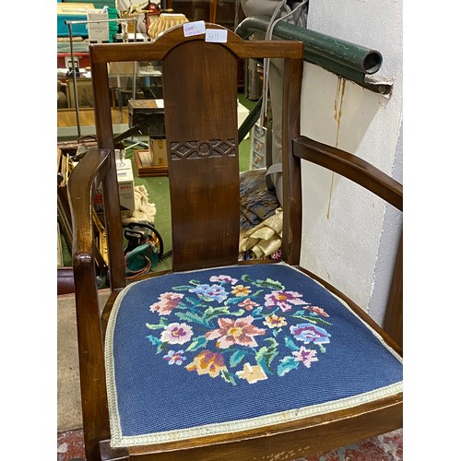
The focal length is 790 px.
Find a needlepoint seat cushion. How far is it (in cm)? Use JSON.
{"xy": [235, 354], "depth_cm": 130.8}
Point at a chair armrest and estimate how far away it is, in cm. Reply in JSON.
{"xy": [85, 199], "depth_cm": 123.6}
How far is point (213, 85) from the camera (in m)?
1.51
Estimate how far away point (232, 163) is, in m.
1.56
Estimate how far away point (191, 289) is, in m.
1.49
